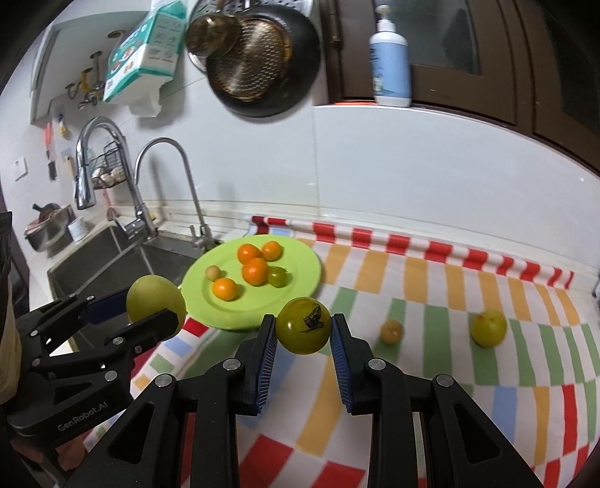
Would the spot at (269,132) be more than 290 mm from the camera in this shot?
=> Yes
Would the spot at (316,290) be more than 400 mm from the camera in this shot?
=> No
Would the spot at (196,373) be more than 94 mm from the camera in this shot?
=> Yes
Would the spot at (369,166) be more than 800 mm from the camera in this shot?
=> No
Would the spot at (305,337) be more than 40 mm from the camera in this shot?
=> Yes
